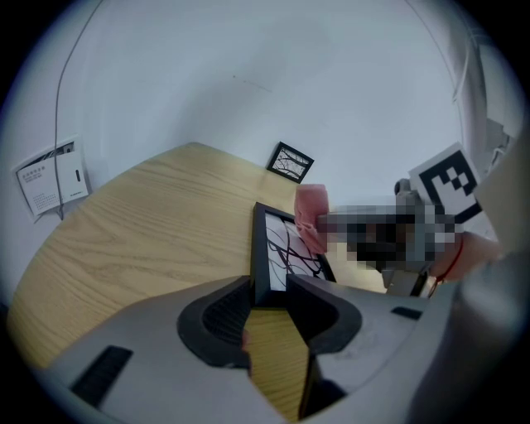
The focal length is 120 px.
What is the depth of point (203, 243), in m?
0.12
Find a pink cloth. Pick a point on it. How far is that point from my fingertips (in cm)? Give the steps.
Where the fingertips would meet: at (273, 269), depth ≈ 11.0 cm
Pink cloth: at (311, 196), depth ≈ 17.5 cm
Forward = object depth - fingertip depth = 17.5 - 11.0 = 6.5 cm
Right of the fingertips ≈ 6.0 cm
Down from the fingertips ≈ -7.7 cm
Distance = √(forward² + right² + down²) = √(6.5² + 6.0² + (-7.7)²) = 11.7 cm
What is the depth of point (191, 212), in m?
0.14
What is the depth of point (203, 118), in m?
0.33
